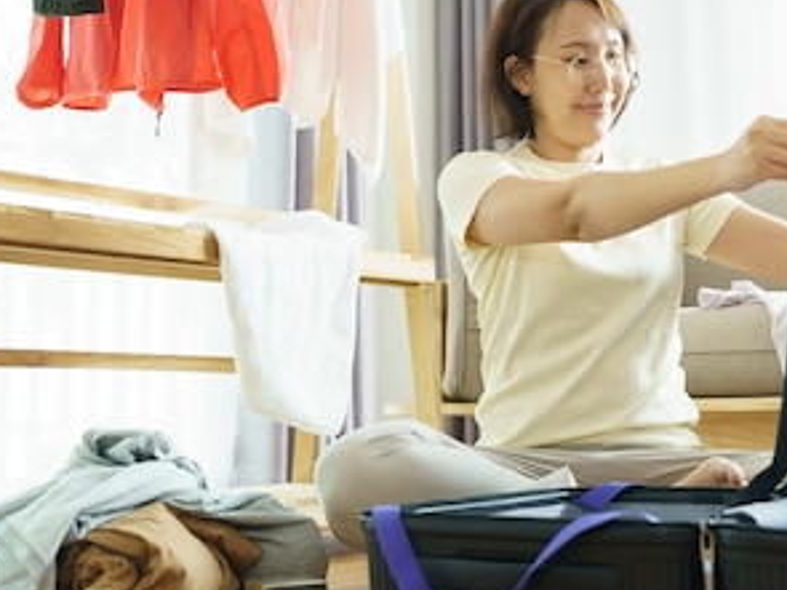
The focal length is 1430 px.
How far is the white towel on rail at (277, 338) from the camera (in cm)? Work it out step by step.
Opposite edges: (292, 211), (292, 427)
True span ≈ 33.9 cm
Span in the image = 427 − 211 = 216 px
Depth = focal length × true span ÷ span in the image = 1430 × 33.9 ÷ 216 = 224.4 cm
